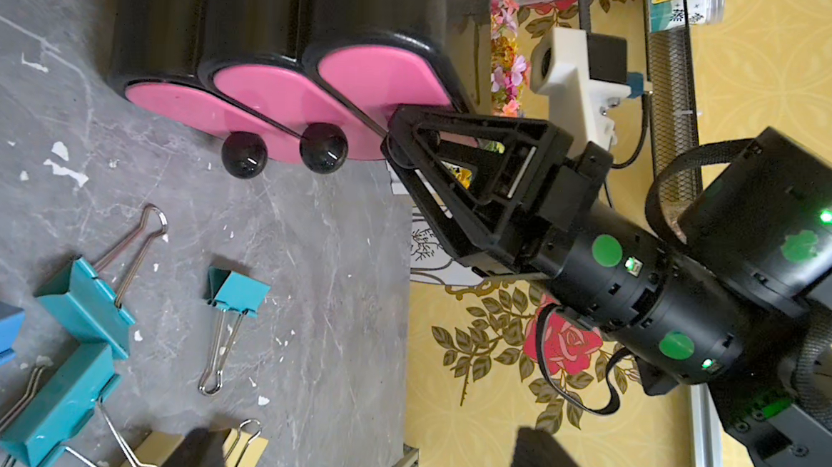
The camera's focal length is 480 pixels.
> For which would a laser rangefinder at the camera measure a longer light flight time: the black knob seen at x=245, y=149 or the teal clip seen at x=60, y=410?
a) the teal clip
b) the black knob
b
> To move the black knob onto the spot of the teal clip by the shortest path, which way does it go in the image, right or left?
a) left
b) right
a
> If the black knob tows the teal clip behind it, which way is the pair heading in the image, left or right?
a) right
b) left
a
